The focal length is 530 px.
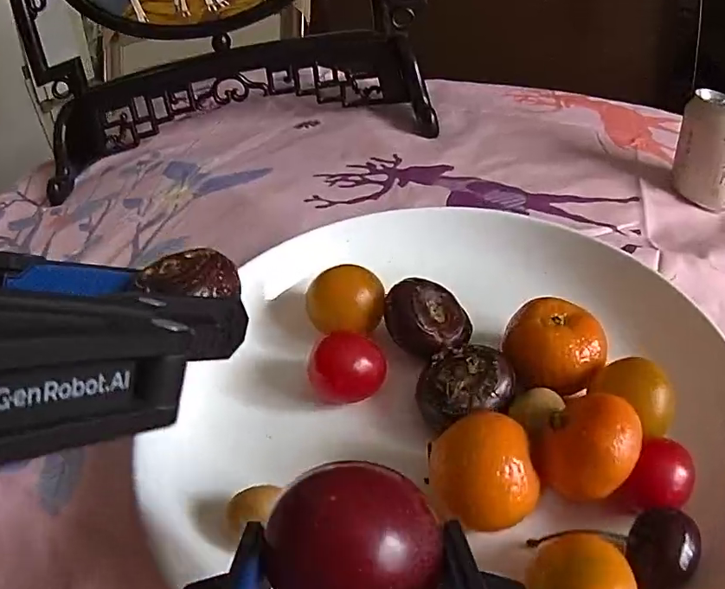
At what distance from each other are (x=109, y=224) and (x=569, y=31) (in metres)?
0.973

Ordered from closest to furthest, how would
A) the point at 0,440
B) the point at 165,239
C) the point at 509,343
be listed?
the point at 0,440 < the point at 509,343 < the point at 165,239

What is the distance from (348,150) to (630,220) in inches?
9.41

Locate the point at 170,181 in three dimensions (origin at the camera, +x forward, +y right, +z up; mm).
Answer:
(447, -168, 106)

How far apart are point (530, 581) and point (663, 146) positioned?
47.6cm

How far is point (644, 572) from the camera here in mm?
134

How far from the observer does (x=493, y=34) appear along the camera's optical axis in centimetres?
102.8

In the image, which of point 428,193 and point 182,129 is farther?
point 182,129

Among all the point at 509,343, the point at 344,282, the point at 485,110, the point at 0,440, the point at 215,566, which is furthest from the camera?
the point at 485,110

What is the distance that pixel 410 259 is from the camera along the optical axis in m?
0.285

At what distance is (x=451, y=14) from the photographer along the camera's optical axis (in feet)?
3.427

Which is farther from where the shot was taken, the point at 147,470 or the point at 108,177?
the point at 108,177

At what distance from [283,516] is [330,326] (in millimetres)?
143

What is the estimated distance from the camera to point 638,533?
0.467ft

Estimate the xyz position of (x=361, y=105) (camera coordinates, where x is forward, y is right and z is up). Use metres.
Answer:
(0.544, -0.001, 0.202)

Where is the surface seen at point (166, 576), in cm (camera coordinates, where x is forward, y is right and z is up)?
(14.0, -6.2, -8.5)

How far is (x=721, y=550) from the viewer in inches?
5.32

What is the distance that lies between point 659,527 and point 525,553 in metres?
0.049

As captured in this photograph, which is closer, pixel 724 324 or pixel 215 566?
pixel 215 566

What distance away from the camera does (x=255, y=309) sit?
25.8 centimetres

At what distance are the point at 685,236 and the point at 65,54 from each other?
5.156 feet

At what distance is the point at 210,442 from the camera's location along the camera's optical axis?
0.672ft

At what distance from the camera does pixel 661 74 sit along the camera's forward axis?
0.909m
